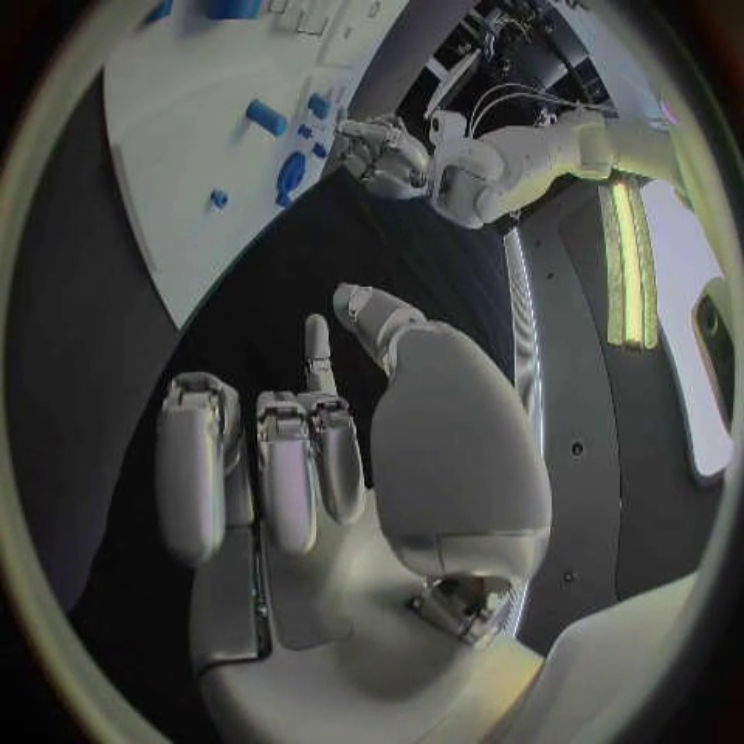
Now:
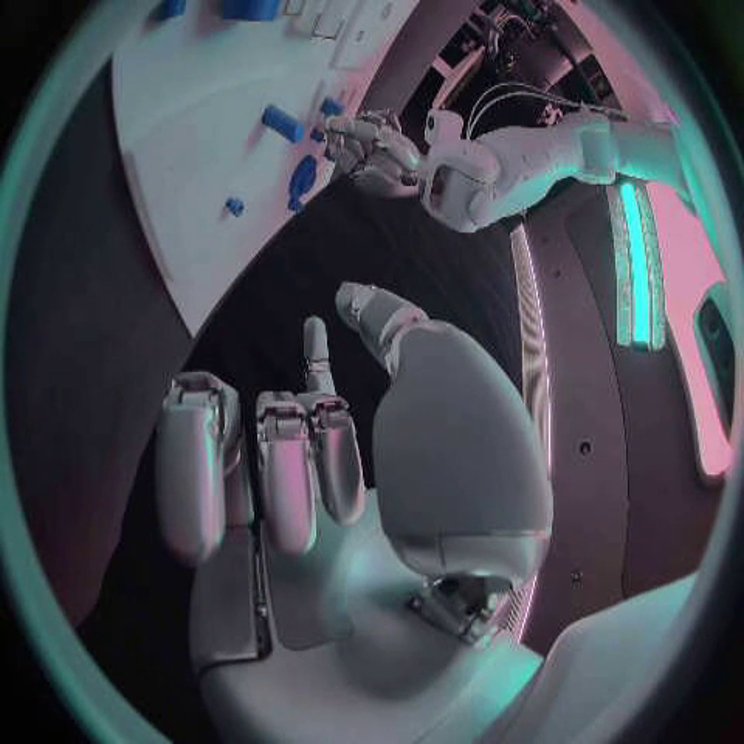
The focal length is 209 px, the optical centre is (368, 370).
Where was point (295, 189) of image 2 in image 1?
[283, 185]
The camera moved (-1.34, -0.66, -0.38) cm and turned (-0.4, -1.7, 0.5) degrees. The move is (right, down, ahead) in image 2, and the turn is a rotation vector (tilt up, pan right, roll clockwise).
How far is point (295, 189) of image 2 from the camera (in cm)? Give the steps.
In image 1: (283, 185)
Lens distortion: too large to triangulate
Estimated depth ≈ 27.5 cm
